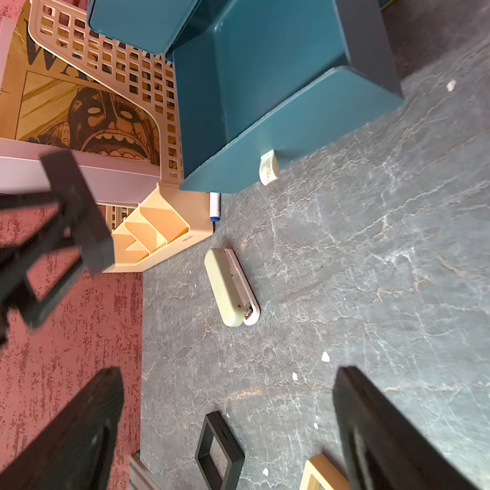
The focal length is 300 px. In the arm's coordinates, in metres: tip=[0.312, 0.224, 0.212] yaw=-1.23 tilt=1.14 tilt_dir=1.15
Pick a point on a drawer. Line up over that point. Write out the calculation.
Drawer: at (139, 11)
Where the gripper would land: (481, 336)
Error right in the picture ≈ -0.149 m
Error up in the picture ≈ 0.253 m
Picture right, in the arm's axes = (cos(yaw), sin(yaw)) = (cos(-1.23), sin(-1.23)) = (0.334, -0.942)
Picture up, in the arm's axes = (-sin(yaw), cos(yaw)) = (0.942, 0.334)
Move = error right × picture right + error up × picture up = -0.149 × (0.334, -0.942) + 0.253 × (0.942, 0.334) = (0.189, 0.225) m
New position = tip + move = (0.312, 0.224) + (0.189, 0.225) = (0.501, 0.449) m
Length of the move = √(0.189² + 0.225²) = 0.294 m
Lined up before the move (within 0.02 m)? 0.294 ≥ 0.02, so no
